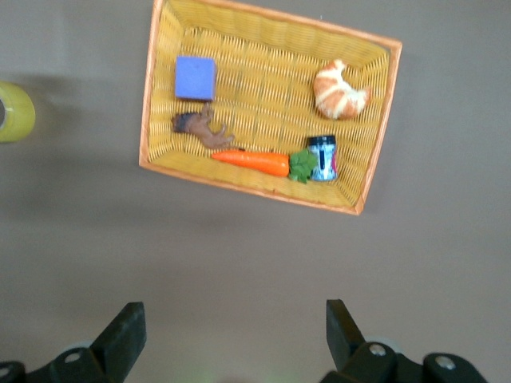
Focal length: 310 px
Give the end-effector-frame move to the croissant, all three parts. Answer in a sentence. The fingertips will meet the croissant after a gripper-frame move of 14.7 centimetres to the right, 17.1 centimetres up and 36.5 centimetres forward.
